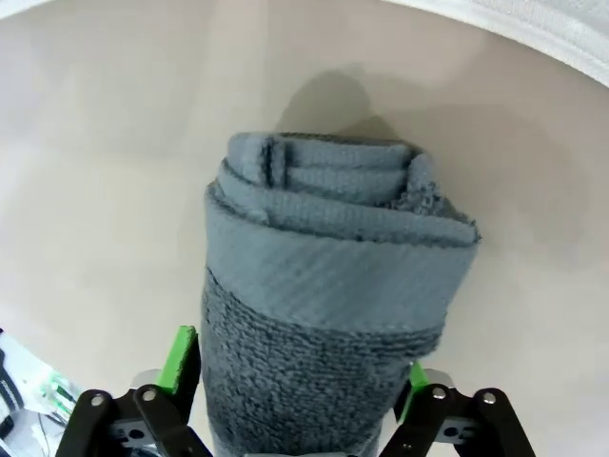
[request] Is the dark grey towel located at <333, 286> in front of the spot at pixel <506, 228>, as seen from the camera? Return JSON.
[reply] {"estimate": true}
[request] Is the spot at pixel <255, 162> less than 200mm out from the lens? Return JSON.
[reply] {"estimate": true}
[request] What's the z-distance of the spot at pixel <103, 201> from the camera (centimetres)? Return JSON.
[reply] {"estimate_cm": 17.6}
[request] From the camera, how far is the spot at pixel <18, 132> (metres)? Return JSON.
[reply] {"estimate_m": 0.179}
